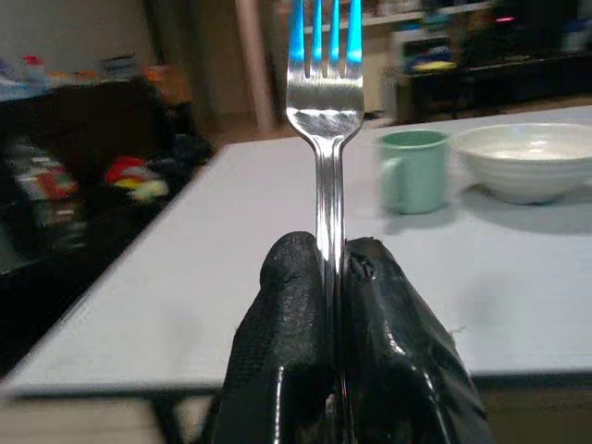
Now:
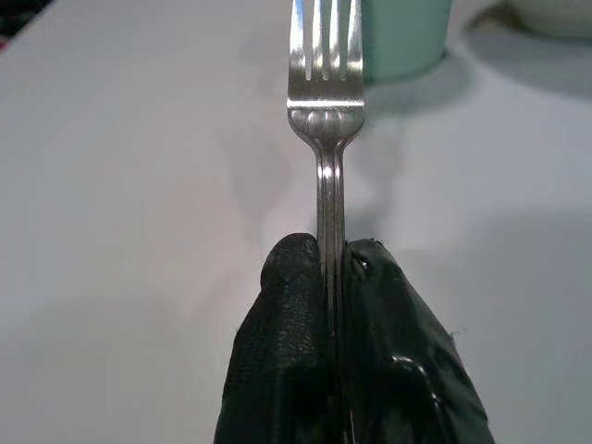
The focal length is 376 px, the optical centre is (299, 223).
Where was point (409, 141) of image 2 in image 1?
[421, 239]
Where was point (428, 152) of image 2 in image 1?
[430, 243]
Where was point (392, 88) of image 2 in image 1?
[414, 217]
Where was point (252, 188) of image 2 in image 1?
hidden
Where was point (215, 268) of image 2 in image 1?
hidden
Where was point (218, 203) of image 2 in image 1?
hidden
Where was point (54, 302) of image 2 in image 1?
hidden
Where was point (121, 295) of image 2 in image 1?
hidden
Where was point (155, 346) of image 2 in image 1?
hidden
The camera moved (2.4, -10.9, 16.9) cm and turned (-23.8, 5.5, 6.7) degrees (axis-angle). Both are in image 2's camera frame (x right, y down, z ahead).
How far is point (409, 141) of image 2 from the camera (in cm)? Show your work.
Same point in image 1: (421, 239)
Lens distortion: small
Without the rotation = (421, 239) rotated by (23.8, -5.5, -6.7) degrees = (381, 64)
Parallax in y = 64 - 141 = -77 px
Pixels from centre = 64 - 223 = -159 px
Depth = (focal length * move down - pixels from centre * move ahead) / parallax = (376 * (-10.9) - (-159) * 16.9) / (-77) = (-4098.4 - (-2687.1)) / (-77) = -1411.3 / (-77) = 18.3 cm
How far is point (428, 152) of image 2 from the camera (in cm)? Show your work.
Same point in image 1: (430, 243)
Lens distortion: small
Without the rotation = (430, 243) rotated by (23.8, -5.5, -6.7) degrees = (390, 68)
Parallax in y = 68 - 152 = -84 px
Pixels from centre = 68 - 223 = -155 px
Depth = (focal length * move down - pixels from centre * move ahead) / parallax = (376 * (-10.9) - (-155) * 16.9) / (-84) = (-4098.4 - (-2619.5)) / (-84) = -1478.9 / (-84) = 17.6 cm
